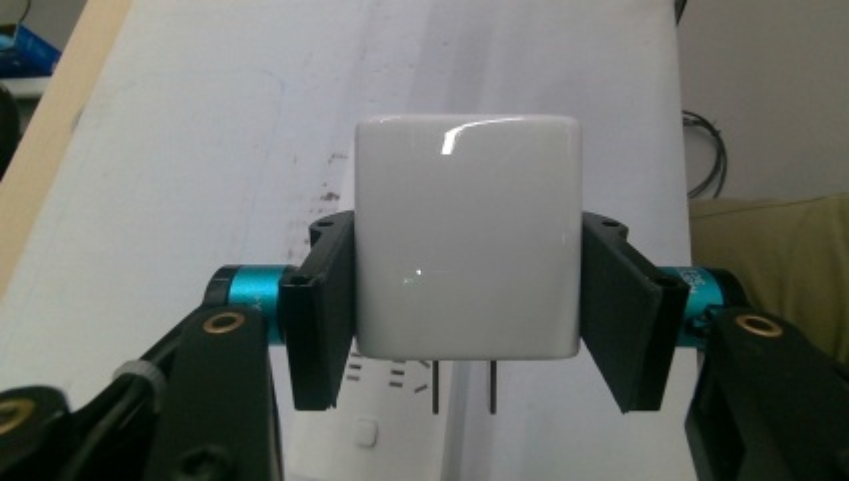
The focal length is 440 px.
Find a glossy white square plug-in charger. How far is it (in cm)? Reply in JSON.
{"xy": [467, 187], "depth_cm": 9.5}
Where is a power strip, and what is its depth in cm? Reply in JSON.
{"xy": [379, 439], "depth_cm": 23.0}
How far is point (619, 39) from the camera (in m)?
0.318
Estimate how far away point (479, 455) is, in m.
0.245
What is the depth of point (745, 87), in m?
1.040
